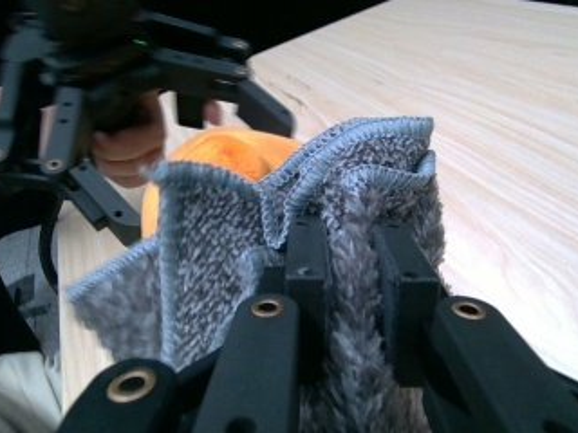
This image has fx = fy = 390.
**How much greater is the camera distance to pixel (201, 42) than to the ball at (233, 148)?**
about 2.3 inches

**Of the grey cloth at (221, 244) and pixel (38, 345), which is a longer way from the camera?**
pixel (38, 345)

**Is pixel (44, 314) or is pixel (501, 20) the farther one from the camera?**
pixel (44, 314)

**Figure out the depth difference between pixel (566, 304) and the closer pixel (167, 177)**
about 3.9 inches

**Work out how far pixel (401, 74) is from the camera's viewpoint.**
about 16.4 inches

